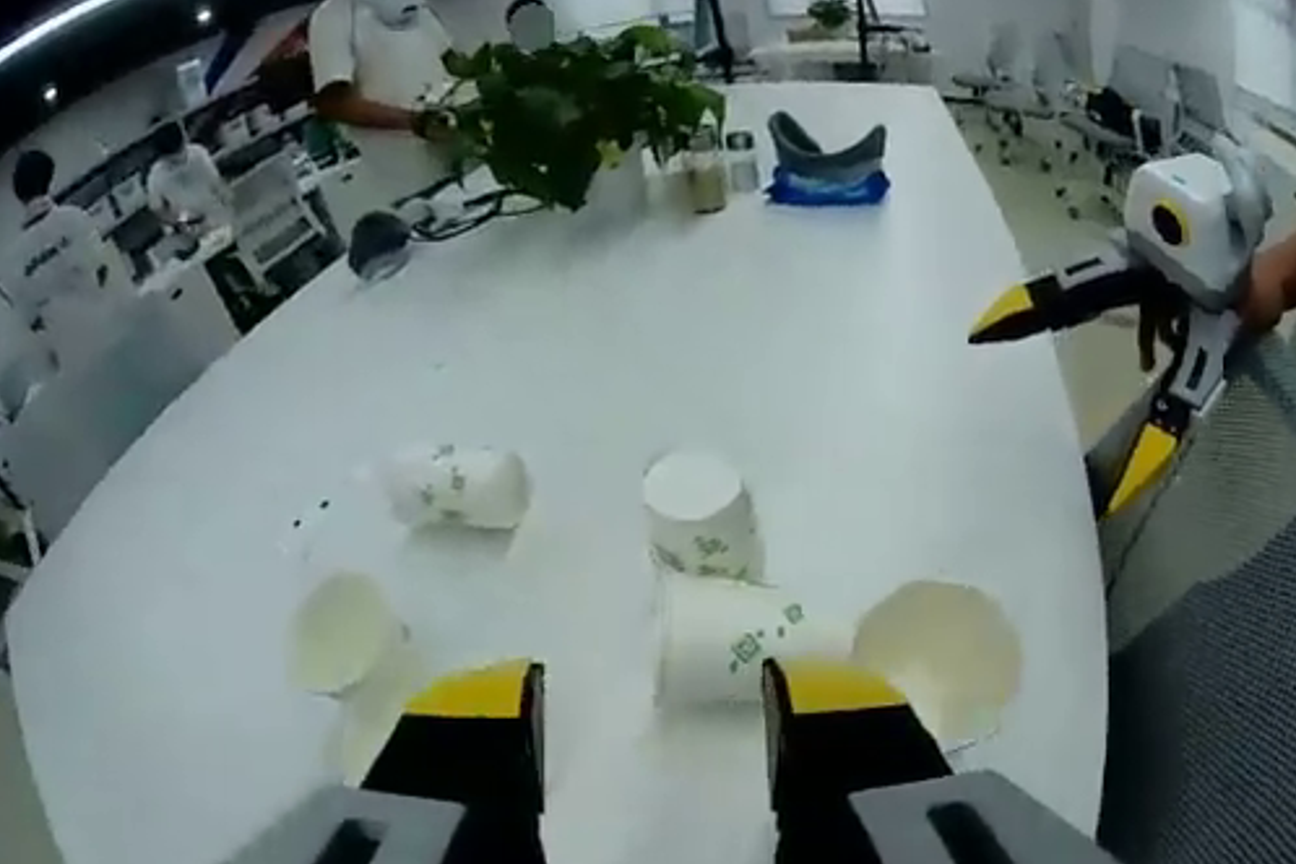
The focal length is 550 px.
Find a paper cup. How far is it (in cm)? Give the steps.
Location: (701, 521)
Opposite edges: (646, 515), (753, 515)
Size in pixels = 753 - 646 = 107 px
Real size ~ 5.4 cm
Depth = focal length * real size / size in pixels = 550 * 5.4 / 107 = 27.8 cm
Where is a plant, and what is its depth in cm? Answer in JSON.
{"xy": [550, 113], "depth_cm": 60.3}
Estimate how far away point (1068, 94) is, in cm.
248.5
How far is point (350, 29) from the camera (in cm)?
100.5
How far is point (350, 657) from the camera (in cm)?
22.1
